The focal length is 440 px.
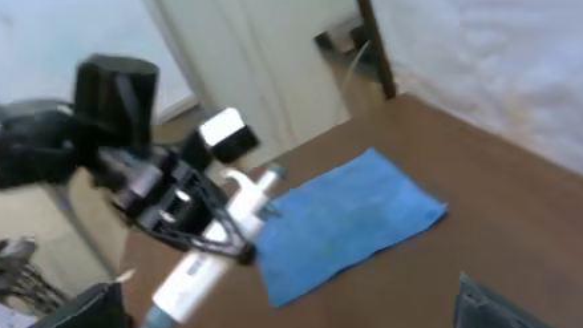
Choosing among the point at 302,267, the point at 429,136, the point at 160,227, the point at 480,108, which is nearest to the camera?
the point at 160,227

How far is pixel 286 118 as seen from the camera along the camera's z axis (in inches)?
74.86

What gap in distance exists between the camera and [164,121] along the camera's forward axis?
1587 millimetres

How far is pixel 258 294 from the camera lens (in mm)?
704

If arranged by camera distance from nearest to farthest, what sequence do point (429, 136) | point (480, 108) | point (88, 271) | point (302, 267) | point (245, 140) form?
point (245, 140), point (302, 267), point (480, 108), point (429, 136), point (88, 271)

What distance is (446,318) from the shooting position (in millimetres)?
530

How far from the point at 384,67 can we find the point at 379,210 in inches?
20.67

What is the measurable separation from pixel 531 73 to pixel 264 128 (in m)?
1.33

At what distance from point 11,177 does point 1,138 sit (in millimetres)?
37

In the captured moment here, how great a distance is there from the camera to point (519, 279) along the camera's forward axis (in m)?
0.53

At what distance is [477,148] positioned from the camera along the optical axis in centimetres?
78.7

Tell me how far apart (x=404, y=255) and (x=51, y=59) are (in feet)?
4.38

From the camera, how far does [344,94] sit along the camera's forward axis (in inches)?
74.37

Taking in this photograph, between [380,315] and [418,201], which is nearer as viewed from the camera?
[380,315]

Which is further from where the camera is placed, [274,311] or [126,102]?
[274,311]

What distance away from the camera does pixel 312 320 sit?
2.005 ft

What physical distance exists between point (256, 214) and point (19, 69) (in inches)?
55.86

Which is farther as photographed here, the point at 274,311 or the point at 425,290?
the point at 274,311

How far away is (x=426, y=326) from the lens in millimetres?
532

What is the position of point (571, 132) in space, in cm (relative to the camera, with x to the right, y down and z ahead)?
(39.6, -4.5, 61.5)

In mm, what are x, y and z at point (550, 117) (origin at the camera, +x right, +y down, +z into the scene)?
(383, -69, 643)

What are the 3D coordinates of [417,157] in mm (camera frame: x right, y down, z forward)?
(243, -13, 841)

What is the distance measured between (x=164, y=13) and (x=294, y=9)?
0.52m
